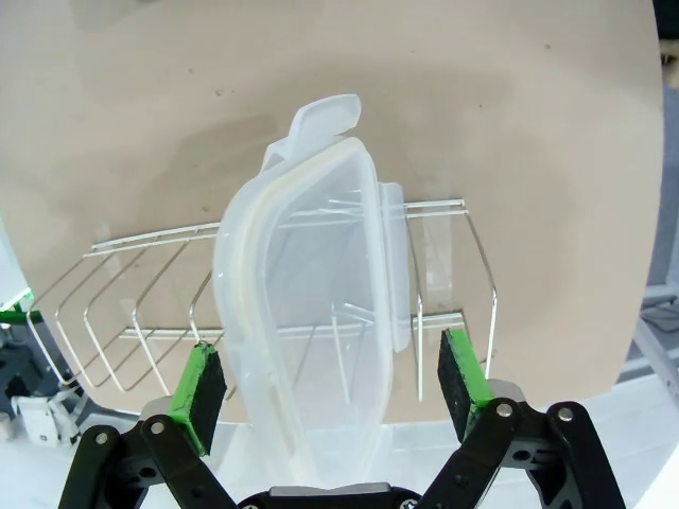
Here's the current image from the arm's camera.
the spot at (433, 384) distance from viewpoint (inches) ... 12
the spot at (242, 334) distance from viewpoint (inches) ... 4
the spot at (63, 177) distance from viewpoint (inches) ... 11
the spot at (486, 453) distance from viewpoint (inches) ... 3
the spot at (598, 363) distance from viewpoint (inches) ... 11
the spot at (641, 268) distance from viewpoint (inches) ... 9
